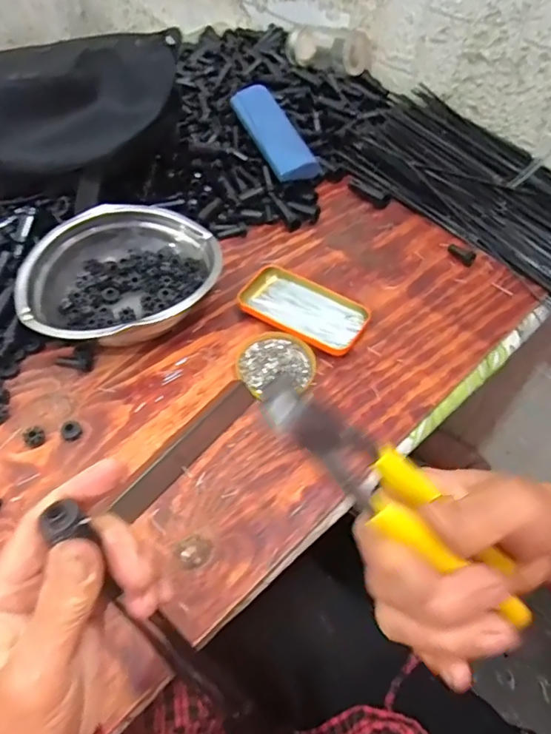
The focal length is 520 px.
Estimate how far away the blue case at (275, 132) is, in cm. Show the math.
Endpoints: (244, 88), (303, 180)
True span ~ 15.2 cm
Span in pixels = sqrt((303 - 244)**2 + (180 - 88)**2) = 109 px
Depth = focal length * true span / span in pixels = 520 * 15.2 / 109 = 72.5 cm
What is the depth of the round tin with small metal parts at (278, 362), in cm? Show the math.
Endpoints: (236, 365), (316, 365)
True span ~ 8.6 cm
Span in pixels = 316 - 236 = 80 px
Depth = focal length * true span / span in pixels = 520 * 8.6 / 80 = 55.9 cm
